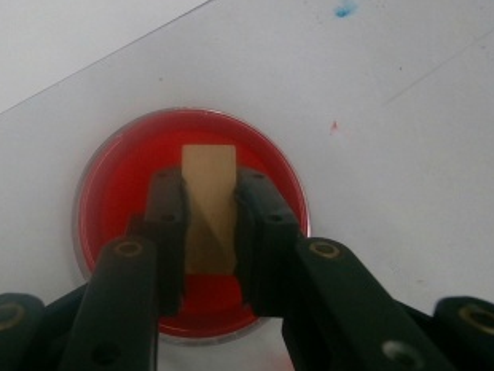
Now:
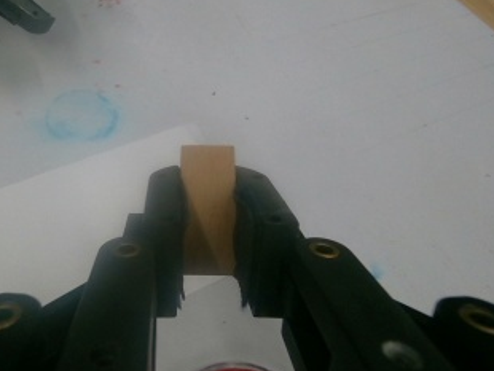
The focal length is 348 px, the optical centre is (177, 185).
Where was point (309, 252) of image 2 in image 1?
on the gripper
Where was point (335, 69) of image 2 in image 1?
out of view
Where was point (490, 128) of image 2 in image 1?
out of view
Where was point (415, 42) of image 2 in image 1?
out of view
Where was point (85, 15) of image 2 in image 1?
out of view
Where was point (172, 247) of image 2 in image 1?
on the gripper
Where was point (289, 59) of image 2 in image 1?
out of view
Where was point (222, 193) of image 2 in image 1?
moved
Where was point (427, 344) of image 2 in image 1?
on the gripper
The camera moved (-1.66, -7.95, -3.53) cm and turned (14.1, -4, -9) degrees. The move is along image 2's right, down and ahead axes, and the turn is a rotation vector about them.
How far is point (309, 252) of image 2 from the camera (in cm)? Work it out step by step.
In image 1: it moves with the camera, so can't triangulate
Depth by eye ~ 7.2 cm
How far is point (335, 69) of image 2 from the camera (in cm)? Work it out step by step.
In image 1: out of view, so can't triangulate
Depth by eye ~ 28.0 cm
